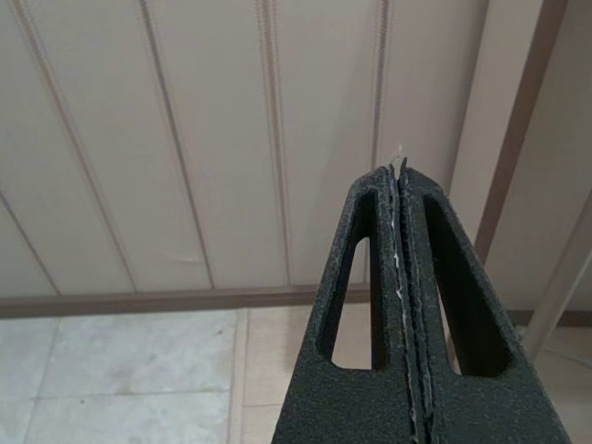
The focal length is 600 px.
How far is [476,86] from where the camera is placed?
0.641 meters

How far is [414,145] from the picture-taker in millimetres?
746

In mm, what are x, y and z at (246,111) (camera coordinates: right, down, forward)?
(-57, -131, 708)

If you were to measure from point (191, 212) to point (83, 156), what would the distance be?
157 mm

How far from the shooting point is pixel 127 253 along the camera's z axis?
89.8cm

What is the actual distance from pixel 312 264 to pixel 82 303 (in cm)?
37.1

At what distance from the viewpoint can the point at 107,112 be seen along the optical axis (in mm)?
710

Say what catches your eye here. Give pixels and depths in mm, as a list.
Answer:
- wall panels (122, 55): 654 mm

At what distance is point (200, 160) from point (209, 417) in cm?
37.1

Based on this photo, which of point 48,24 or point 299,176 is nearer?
point 48,24

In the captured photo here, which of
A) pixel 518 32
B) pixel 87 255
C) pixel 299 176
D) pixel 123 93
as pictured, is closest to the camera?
pixel 518 32

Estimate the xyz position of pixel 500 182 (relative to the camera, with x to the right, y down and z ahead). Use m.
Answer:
(0.206, -0.040, 0.590)

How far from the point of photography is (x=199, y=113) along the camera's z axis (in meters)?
0.711

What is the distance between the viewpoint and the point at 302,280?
3.135 ft

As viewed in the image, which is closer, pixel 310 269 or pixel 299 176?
pixel 299 176

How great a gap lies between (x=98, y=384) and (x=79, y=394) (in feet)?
0.095

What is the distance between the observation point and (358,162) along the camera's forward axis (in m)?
0.769

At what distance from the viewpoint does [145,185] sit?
0.799 m
